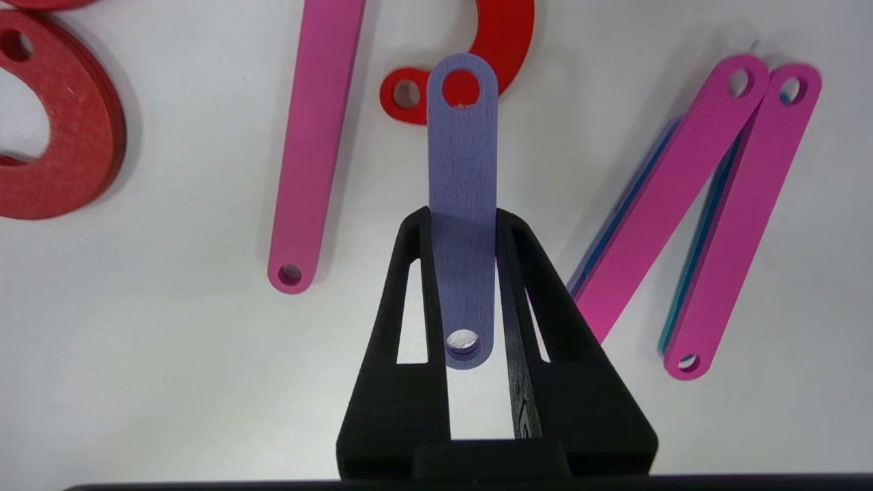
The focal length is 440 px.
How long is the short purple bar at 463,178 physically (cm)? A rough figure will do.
9 centimetres.

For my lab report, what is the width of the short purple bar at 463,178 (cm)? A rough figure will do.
2 centimetres.

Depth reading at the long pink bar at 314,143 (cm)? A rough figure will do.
15 centimetres.

